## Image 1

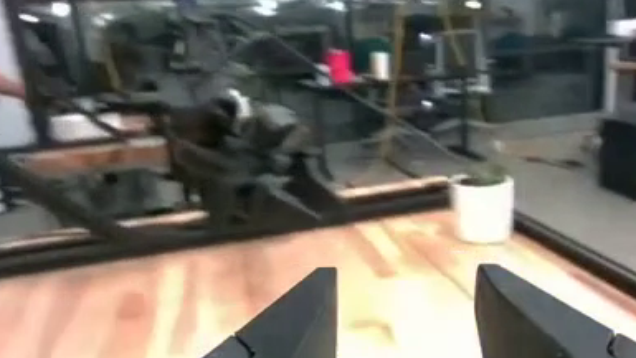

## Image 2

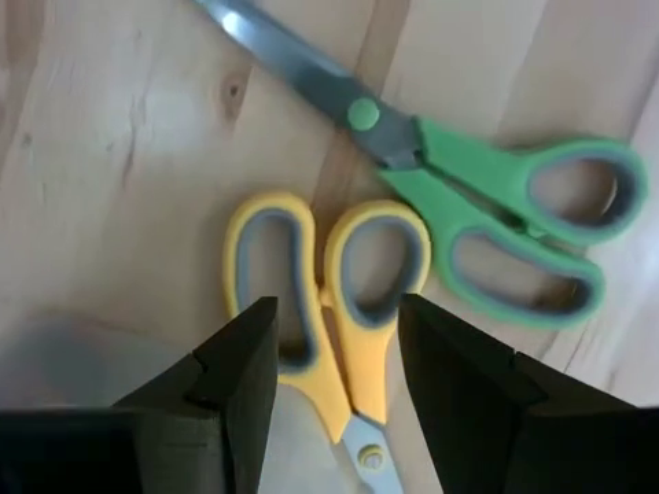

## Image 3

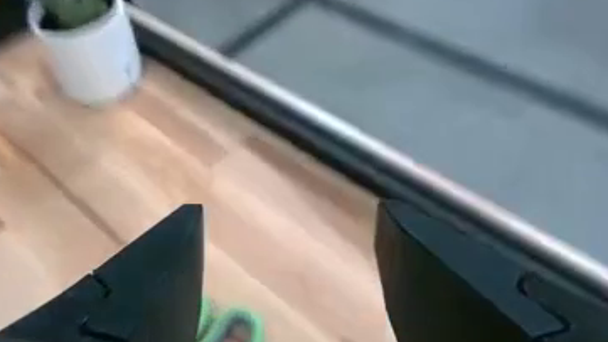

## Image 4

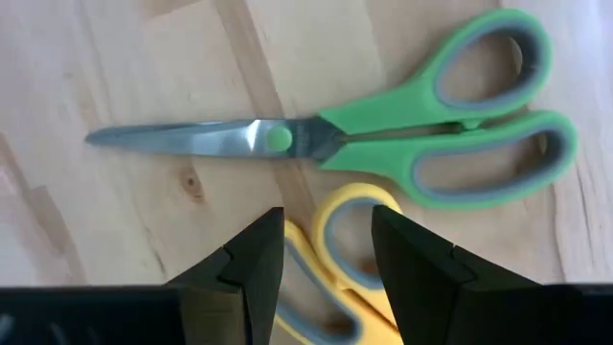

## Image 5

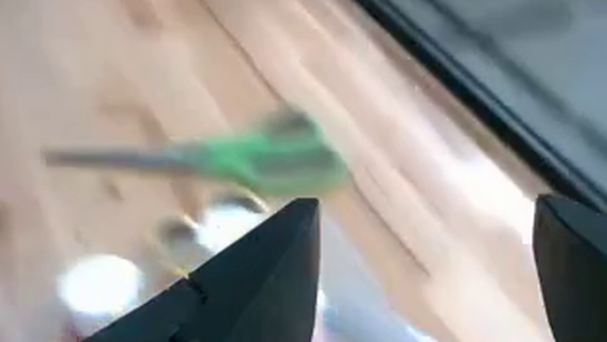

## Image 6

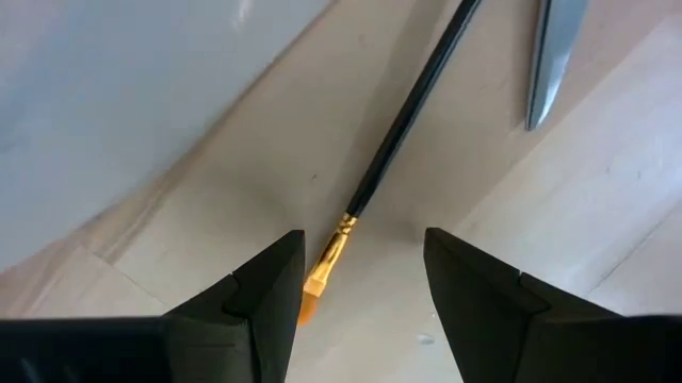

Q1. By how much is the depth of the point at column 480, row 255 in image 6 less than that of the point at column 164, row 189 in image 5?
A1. 13.7 inches.

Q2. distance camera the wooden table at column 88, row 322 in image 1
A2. 22.4 inches.

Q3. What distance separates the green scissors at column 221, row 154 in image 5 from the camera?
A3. 17.7 inches.

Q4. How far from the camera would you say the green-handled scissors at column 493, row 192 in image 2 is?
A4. 6.2 inches.

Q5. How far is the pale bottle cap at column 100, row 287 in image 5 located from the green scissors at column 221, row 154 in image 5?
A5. 8.0 inches.

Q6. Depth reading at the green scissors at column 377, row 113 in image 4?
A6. 4.8 inches.

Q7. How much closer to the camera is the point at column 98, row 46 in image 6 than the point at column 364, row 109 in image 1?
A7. 196.0 inches.

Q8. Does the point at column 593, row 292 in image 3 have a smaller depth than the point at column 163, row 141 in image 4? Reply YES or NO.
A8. NO.

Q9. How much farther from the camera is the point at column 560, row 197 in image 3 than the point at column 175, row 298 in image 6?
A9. 52.9 inches.

